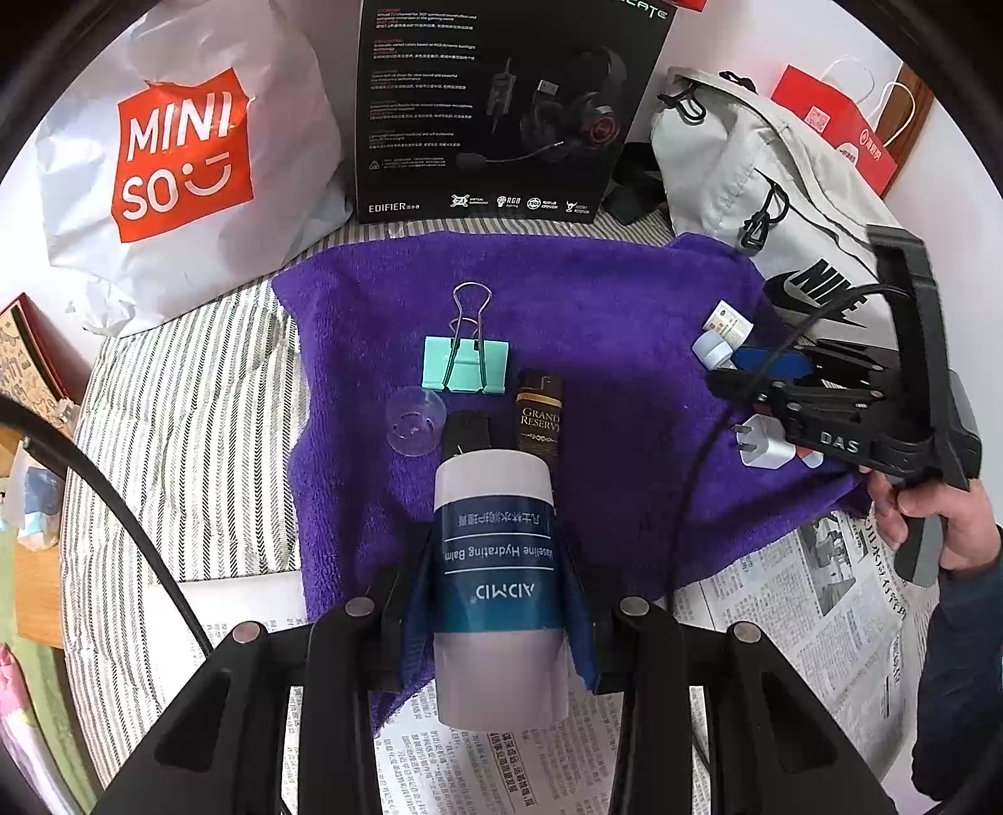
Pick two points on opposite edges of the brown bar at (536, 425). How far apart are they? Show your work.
True span: about 2.1 cm
Endpoints: (516, 424), (560, 427)
Apparent span = sqrt((560 - 516)^2 + (427 - 424)^2) = 44 px
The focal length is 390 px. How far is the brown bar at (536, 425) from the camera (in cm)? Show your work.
Distance = focal length * true span / apparent span = 390 * 2.1 / 44 = 18.6 cm
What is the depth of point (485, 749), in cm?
12.1
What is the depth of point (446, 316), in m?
0.216
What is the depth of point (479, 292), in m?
0.225
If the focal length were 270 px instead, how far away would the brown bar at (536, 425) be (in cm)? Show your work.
Distance = focal length * true span / apparent span = 270 * 2.1 / 44 = 12.9 cm
